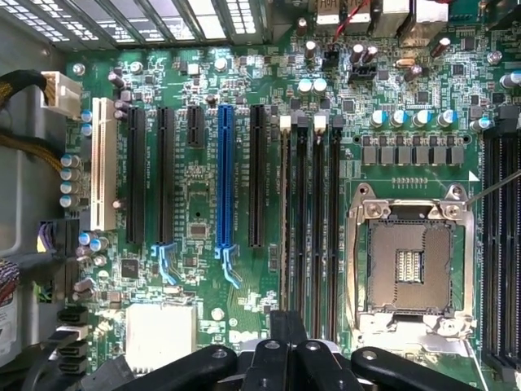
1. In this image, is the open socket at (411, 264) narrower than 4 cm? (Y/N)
N
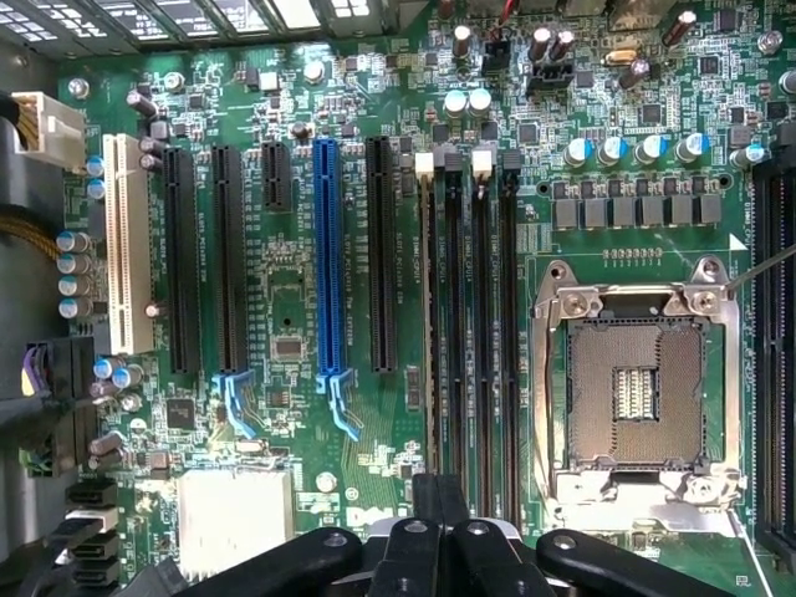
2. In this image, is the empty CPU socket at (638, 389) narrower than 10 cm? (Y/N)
Y
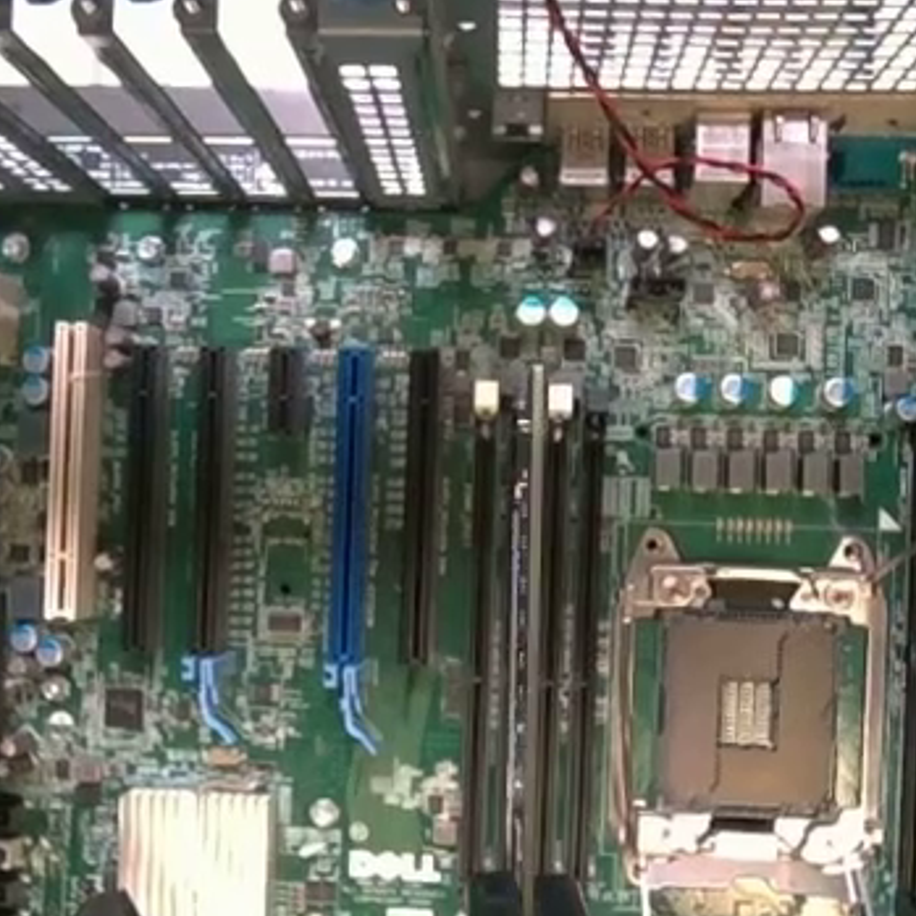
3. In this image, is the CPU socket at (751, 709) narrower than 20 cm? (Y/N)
Y
